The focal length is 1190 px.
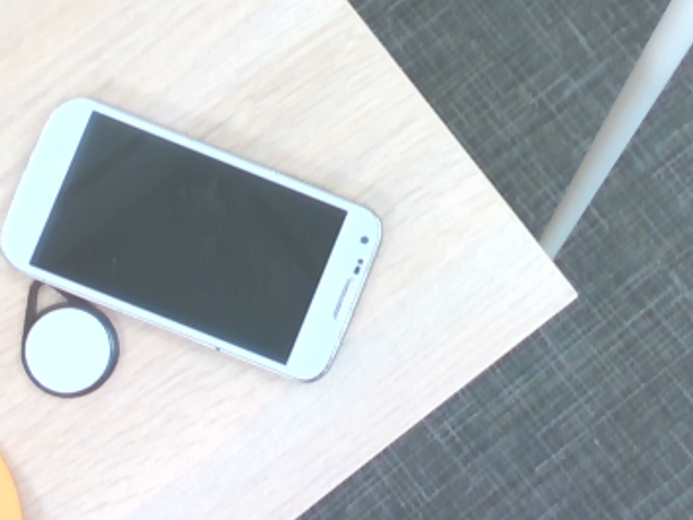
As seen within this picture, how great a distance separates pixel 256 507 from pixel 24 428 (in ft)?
0.288

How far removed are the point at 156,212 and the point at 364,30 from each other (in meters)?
0.099

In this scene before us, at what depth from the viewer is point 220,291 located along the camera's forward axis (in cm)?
42.7

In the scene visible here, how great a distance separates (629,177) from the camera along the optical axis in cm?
120.4

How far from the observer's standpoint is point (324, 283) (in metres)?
0.424

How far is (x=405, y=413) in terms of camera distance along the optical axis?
432 mm

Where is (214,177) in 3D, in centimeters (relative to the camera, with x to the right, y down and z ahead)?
(-4.7, -2.9, 42.6)

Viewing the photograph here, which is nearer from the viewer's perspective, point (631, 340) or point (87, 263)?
point (87, 263)

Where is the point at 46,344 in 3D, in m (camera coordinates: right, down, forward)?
(-0.107, 0.030, 0.437)

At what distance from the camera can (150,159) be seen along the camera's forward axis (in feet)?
1.402

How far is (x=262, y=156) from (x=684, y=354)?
867mm

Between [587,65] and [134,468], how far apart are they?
0.884 m

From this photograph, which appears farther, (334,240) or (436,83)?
(436,83)

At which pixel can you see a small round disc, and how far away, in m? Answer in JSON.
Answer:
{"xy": [65, 352], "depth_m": 0.437}

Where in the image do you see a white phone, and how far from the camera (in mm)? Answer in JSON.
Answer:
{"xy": [189, 234], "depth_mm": 427}

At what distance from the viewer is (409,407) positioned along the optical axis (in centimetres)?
43.2

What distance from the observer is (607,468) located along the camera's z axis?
3.968ft

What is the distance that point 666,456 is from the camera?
1205 millimetres

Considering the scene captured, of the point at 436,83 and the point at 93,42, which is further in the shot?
the point at 436,83
